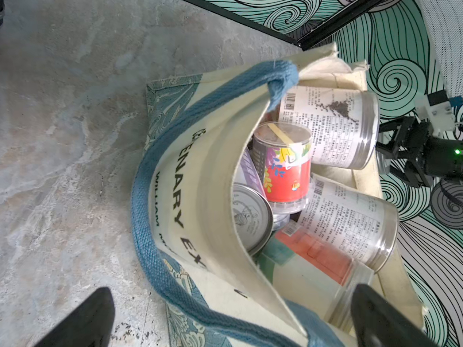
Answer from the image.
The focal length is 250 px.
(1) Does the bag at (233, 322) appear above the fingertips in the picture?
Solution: no
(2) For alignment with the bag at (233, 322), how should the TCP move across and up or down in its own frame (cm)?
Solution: 0.1 cm right, 7.5 cm down
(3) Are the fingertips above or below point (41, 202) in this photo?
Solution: below
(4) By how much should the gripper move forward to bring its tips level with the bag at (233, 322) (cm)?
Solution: 3.4 cm
